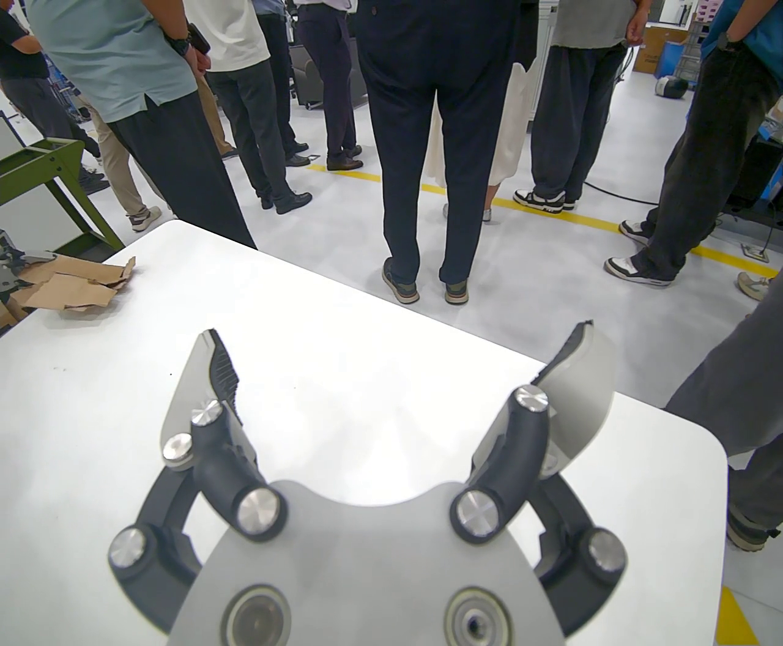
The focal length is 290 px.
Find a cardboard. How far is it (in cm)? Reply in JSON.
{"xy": [648, 54], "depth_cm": 359.6}
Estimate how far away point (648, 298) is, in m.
1.15
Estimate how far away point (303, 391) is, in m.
0.35
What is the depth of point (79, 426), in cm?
34.1
